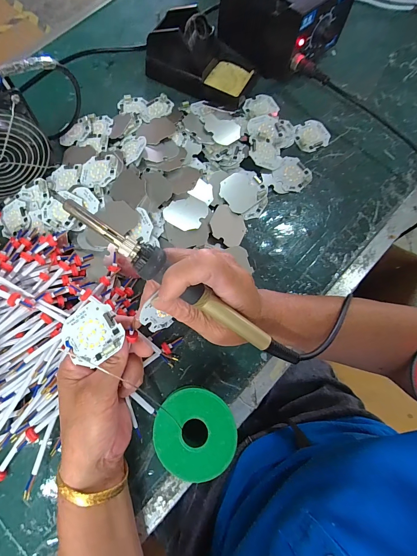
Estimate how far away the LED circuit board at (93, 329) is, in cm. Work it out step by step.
Edge pixels: (64, 352), (115, 314)
True span ≈ 5.0 cm
Apparent span = sqrt((115 - 64)^2 + (352 - 314)^2) = 64 px
Focal length ≈ 290 px
Depth = focal length * true span / apparent span = 290 * 5.0 / 64 = 22.7 cm
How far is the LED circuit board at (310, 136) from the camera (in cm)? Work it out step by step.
Edge pixels: (294, 136), (330, 136)
True span ≈ 5.0 cm
Apparent span = 330 - 294 = 36 px
Depth = focal length * true span / apparent span = 290 * 5.0 / 36 = 40.3 cm
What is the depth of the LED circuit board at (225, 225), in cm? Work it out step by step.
Edge pixels: (212, 215), (243, 237)
True span ≈ 4.7 cm
Apparent span = sqrt((243 - 212)^2 + (237 - 215)^2) = 38 px
Depth = focal length * true span / apparent span = 290 * 4.7 / 38 = 35.9 cm
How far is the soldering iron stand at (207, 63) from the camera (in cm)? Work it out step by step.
Edge pixels: (155, 27), (243, 99)
True span ≈ 15.6 cm
Apparent span = sqrt((243 - 155)^2 + (99 - 27)^2) = 114 px
Depth = focal length * true span / apparent span = 290 * 15.6 / 114 = 39.7 cm
